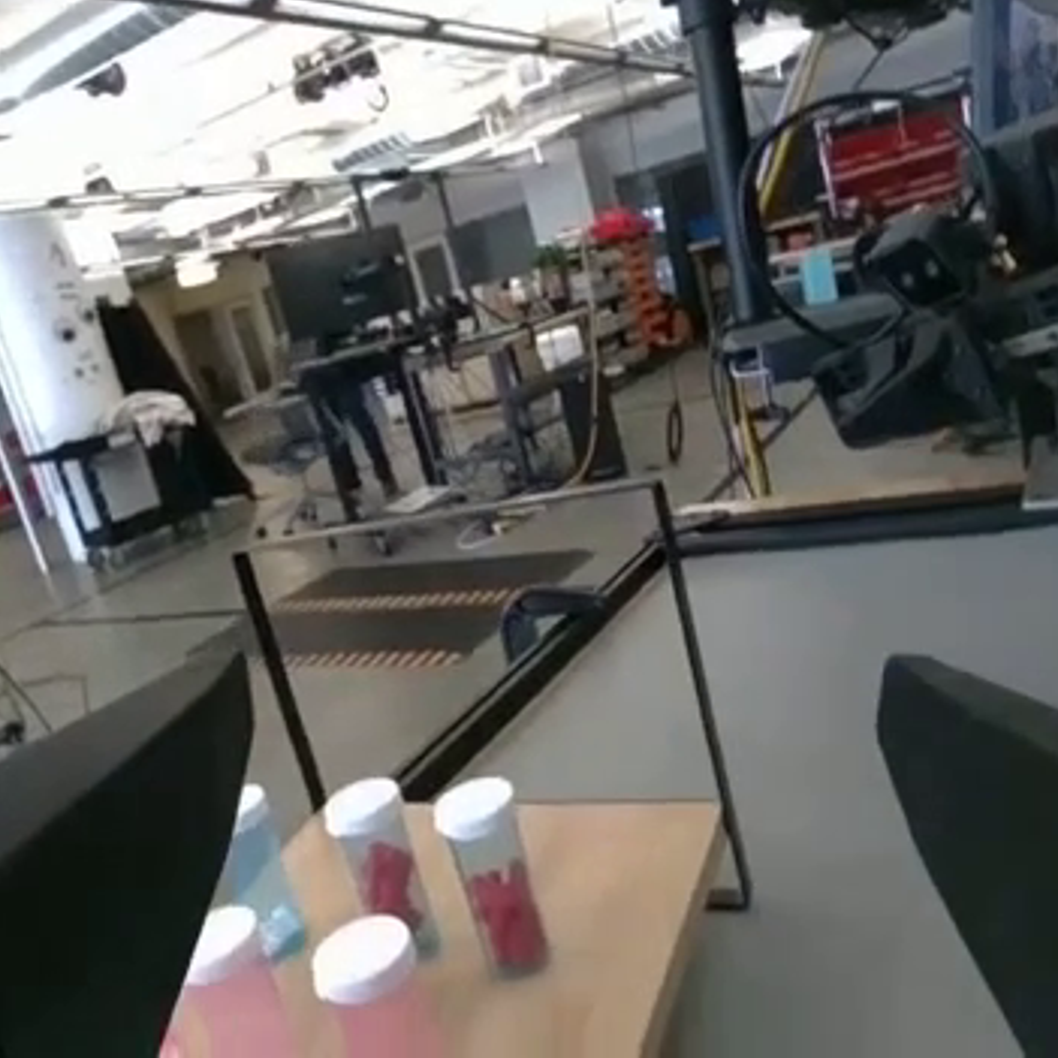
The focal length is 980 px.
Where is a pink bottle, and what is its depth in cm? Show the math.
Pixel: (378, 1008)
Opposite edges: (331, 1009), (417, 982)
Apparent span = √((417 − 331)² + (1009 − 982)²) = 90 px
Real span ≈ 2.3 cm
Depth = focal length × real span ÷ apparent span = 980 × 2.3 ÷ 90 = 25.0 cm
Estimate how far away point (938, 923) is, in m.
0.332
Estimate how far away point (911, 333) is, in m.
0.529
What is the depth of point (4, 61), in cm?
379.1
